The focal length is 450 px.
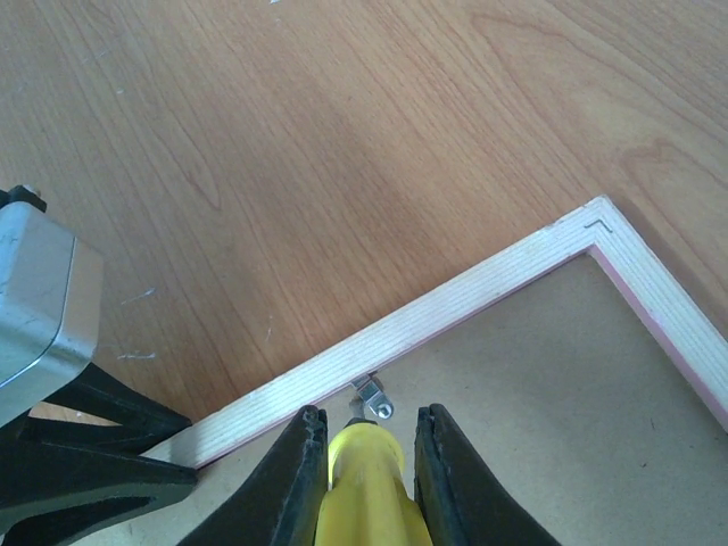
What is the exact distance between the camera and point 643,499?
159 mm

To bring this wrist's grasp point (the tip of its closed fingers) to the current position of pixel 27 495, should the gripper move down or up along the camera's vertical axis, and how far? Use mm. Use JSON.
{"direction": "down", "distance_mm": 28}

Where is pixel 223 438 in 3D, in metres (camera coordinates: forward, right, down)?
(0.184, -0.058, 0.070)

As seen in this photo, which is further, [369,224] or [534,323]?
[369,224]

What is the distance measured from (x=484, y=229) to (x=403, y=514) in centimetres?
14.3

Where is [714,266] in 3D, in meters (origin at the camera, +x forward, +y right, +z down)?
(0.175, 0.140, -0.002)

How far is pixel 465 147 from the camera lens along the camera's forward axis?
210mm

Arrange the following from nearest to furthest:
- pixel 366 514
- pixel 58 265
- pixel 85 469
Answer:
1. pixel 366 514
2. pixel 58 265
3. pixel 85 469

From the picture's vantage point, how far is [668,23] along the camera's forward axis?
0.207 m

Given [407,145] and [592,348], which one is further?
[407,145]

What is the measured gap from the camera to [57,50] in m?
0.281

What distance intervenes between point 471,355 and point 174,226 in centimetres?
15.9

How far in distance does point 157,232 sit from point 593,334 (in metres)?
0.210

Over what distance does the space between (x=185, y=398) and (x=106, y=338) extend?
0.055 metres

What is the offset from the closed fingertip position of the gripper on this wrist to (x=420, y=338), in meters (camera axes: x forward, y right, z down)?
(0.088, 0.022, -0.005)

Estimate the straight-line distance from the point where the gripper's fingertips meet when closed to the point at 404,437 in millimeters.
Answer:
91

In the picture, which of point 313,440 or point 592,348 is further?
point 592,348

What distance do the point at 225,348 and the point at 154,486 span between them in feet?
0.209

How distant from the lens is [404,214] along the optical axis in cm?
20.6

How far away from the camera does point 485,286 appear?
7.30 inches

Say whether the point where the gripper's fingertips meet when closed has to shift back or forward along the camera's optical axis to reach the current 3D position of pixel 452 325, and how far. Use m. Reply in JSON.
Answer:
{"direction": "forward", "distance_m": 0.091}

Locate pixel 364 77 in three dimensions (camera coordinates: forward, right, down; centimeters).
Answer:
(23.1, 0.0, -10.0)

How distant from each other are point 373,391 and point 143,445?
0.324 feet

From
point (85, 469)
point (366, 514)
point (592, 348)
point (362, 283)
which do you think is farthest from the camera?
point (362, 283)

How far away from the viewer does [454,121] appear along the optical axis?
21.4cm

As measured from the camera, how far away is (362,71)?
0.762 ft

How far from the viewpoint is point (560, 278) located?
18.5 cm
